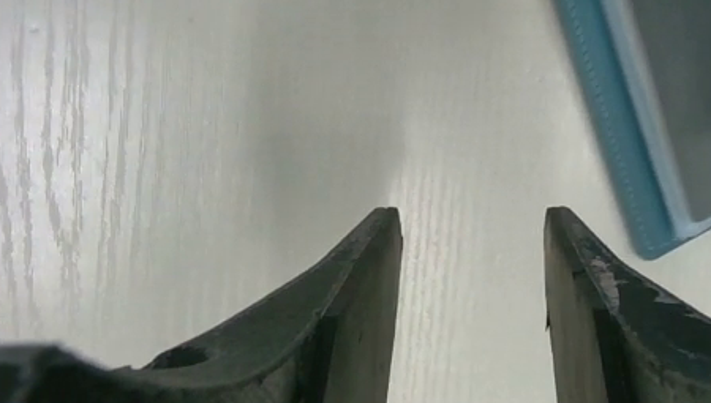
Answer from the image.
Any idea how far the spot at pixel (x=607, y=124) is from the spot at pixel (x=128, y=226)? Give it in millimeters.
143 mm
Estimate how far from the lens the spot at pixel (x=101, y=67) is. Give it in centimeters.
18.4 cm
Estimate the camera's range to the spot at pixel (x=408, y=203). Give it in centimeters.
20.6 cm
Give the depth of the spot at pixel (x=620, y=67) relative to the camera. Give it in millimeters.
203 mm
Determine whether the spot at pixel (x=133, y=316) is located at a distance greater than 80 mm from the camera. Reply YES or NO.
YES
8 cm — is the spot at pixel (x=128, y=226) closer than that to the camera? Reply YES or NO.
NO
